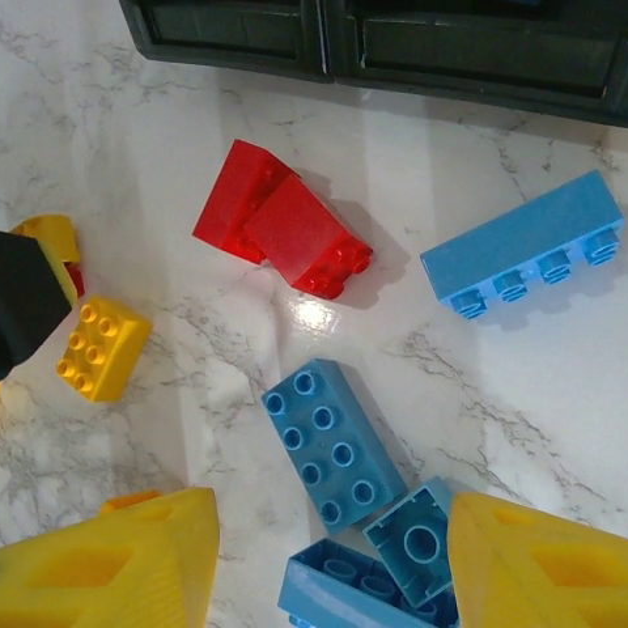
Is the yellow brick seen at column 109, row 339 to the right or left of the gripper in the image?
=> left
Taking the long blue lego seen at column 571, row 225 as the fixed target, in which direction, right or left, must the yellow brick seen at column 109, row 339 travel within the frame?
=> right
Measured from the camera, is the long blue lego seen at column 571, row 225 farther or closer than the yellow brick seen at column 109, row 339?
=> closer
Down or up in the picture: which way must the long blue lego seen at column 571, row 225 go to end up at the yellow brick seen at column 109, row 339?
=> down
The long blue lego seen at column 571, row 225 stays where it is. Does the blue brick seen at column 349, row 476 need to be moved left or right to reach it?
=> right
To get the blue brick seen at column 349, row 476 to the long blue lego seen at column 571, row 225, which way does it have to go in the frame: down or up?
=> up
